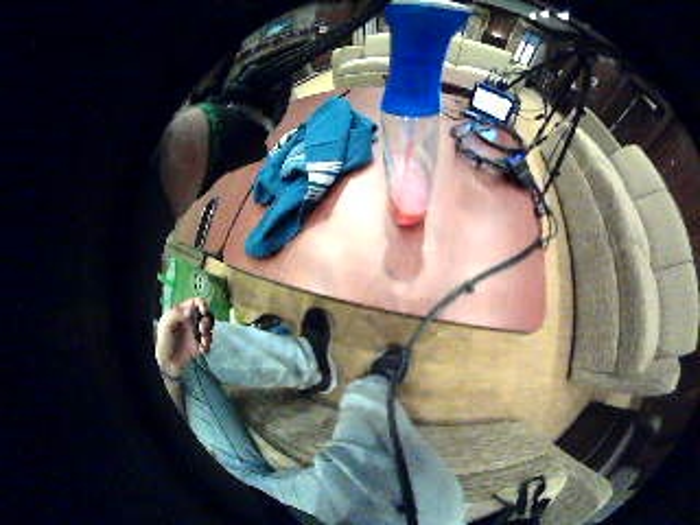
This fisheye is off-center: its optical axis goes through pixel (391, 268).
Measured from the camera, pixel (510, 324) is 19.0 cm away.
The distance separating pixel (510, 324) and pixel (278, 261) is roughly 35.7 cm.
In the real scene, pixel (348, 237) and pixel (316, 152) are separated by 17.1 cm, point to point.
Measured from the camera, pixel (348, 237) is 23.6 cm away.
Seen from the camera, pixel (383, 331) lies at a depth of 92.1 cm.
